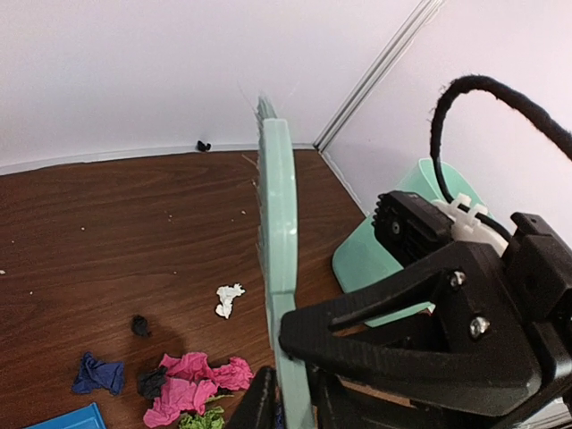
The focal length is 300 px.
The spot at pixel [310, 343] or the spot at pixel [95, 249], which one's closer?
The spot at pixel [310, 343] is closest.
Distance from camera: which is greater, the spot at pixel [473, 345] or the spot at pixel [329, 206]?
The spot at pixel [329, 206] sits farther back.
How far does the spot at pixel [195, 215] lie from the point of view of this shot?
It's 19.1 in away.
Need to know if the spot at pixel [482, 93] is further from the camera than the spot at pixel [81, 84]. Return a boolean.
True
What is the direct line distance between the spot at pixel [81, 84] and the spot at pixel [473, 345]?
The distance is about 20.4 in.
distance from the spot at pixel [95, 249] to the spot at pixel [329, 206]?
The distance is about 19.4 in.
